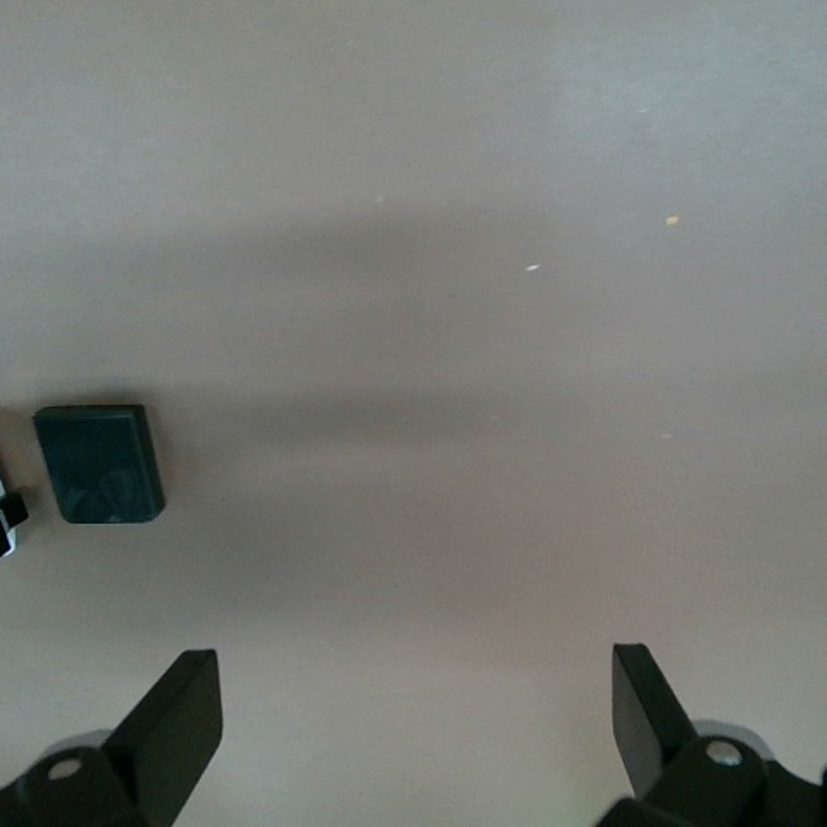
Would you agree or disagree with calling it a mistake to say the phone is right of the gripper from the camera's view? agree
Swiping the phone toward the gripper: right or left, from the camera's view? right
